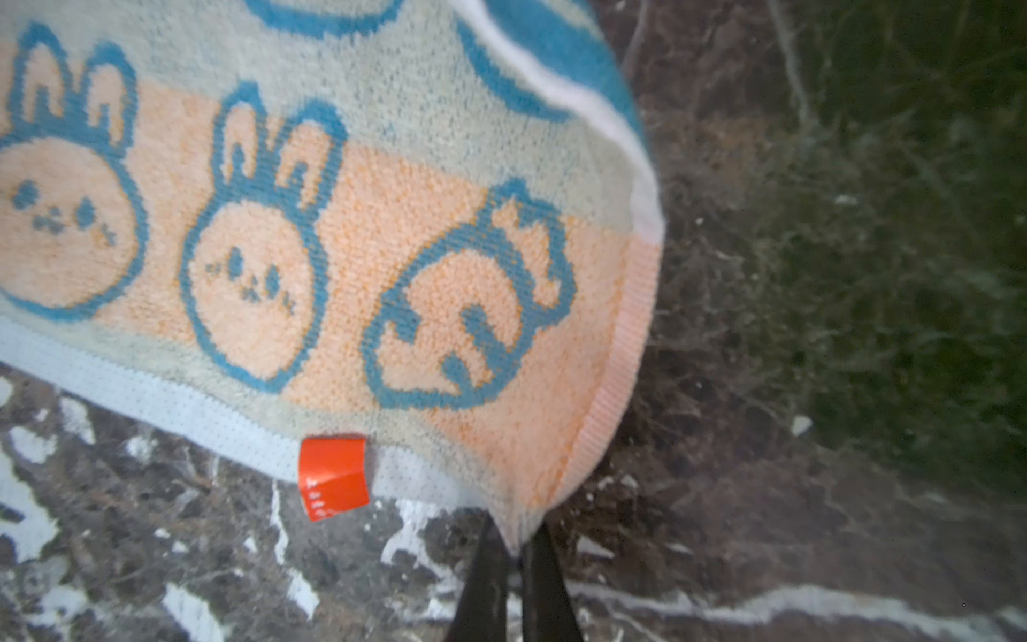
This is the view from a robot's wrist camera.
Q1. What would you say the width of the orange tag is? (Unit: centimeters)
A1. About 1.5 centimetres.

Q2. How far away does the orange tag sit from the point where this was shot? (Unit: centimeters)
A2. About 9.0 centimetres.

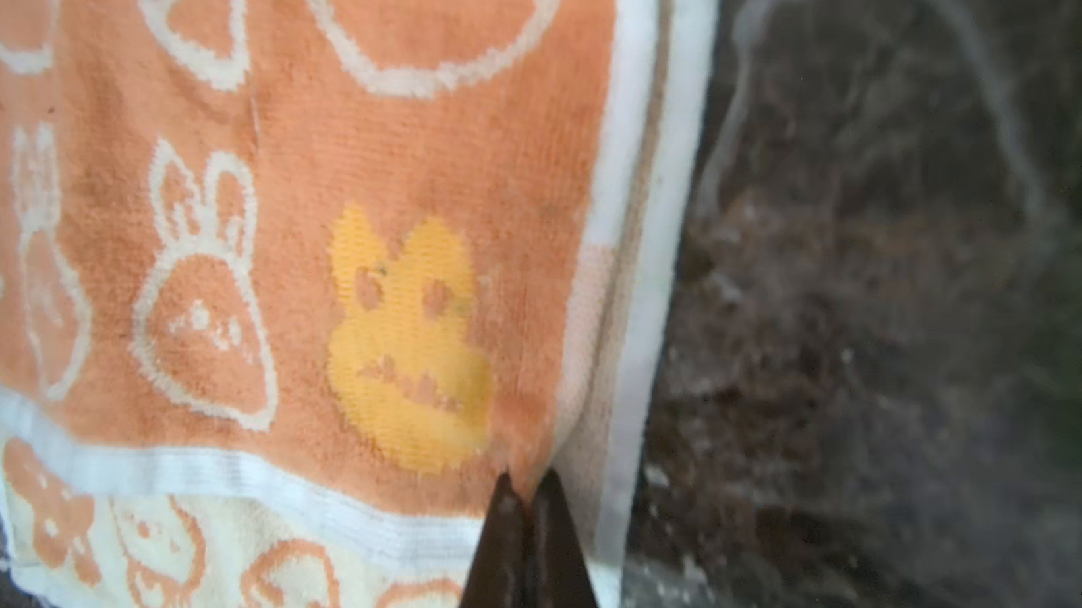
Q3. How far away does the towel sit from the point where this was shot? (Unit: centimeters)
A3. About 9.0 centimetres.

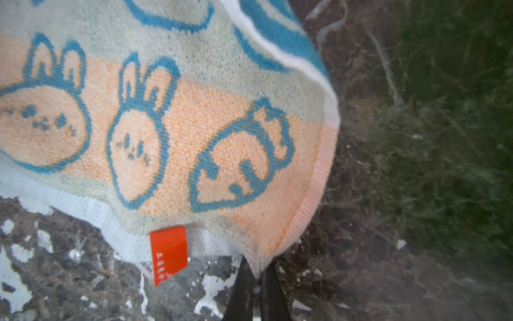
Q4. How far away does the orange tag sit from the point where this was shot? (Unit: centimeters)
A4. About 8.7 centimetres.

